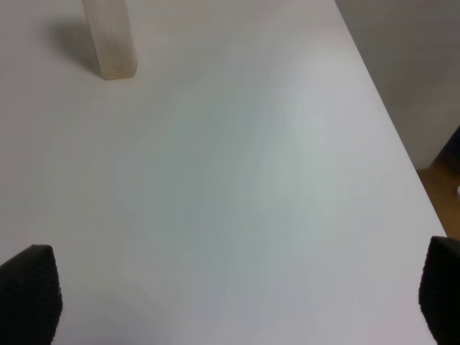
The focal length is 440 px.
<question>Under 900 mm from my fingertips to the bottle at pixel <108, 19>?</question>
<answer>Yes</answer>
